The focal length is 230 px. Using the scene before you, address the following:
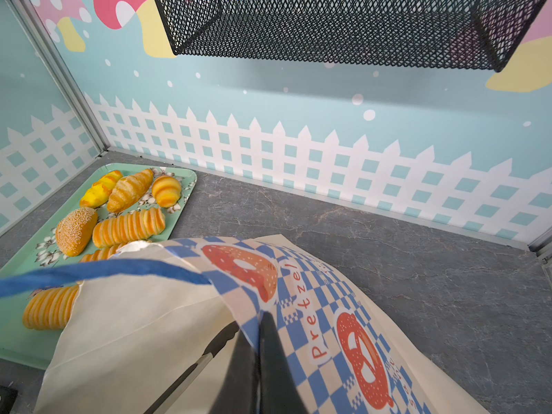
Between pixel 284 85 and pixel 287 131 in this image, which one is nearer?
pixel 284 85

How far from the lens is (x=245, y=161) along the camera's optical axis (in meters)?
0.626

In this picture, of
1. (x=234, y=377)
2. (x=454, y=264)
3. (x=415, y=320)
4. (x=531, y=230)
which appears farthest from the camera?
(x=531, y=230)

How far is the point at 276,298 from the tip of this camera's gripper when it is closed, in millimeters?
15

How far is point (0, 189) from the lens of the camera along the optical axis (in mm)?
538

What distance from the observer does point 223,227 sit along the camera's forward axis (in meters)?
0.523

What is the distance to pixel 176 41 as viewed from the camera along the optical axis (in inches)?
11.49

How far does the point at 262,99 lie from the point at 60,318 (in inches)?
20.57

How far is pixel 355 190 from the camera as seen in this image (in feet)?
1.895

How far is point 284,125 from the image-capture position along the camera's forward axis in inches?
20.38

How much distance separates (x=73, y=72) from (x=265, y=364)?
875 millimetres

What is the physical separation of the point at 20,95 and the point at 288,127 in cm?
68.2

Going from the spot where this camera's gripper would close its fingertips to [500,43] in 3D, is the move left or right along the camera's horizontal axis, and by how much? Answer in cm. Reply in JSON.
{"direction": "right", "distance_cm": 21.3}

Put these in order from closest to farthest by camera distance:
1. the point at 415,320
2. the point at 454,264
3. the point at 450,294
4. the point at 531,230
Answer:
the point at 415,320 → the point at 450,294 → the point at 454,264 → the point at 531,230

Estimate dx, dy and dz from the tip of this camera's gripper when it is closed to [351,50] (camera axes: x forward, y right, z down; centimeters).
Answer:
(16.1, 9.1, -20.9)

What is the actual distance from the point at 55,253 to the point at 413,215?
0.814 m

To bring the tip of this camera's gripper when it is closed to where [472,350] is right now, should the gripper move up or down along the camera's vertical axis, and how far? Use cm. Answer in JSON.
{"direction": "down", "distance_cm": 15.7}

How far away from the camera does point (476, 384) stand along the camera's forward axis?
1.180 ft

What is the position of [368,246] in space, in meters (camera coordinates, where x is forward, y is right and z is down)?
(0.498, 0.188, 0.074)

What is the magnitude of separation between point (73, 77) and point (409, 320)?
0.980 metres

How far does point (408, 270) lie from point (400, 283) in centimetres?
3.4

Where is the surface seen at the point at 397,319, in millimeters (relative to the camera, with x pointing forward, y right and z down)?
(412, 202, 175)

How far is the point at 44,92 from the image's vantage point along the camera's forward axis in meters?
0.575

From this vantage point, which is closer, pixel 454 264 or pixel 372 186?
pixel 454 264

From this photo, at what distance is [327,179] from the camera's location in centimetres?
58.1

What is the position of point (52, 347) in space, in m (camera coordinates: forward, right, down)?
(0.362, -0.368, 0.216)
